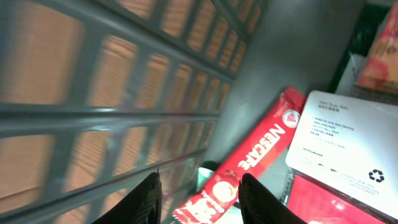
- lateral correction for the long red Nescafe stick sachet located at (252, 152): Right: 5 cm
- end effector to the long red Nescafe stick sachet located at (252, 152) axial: 8 cm
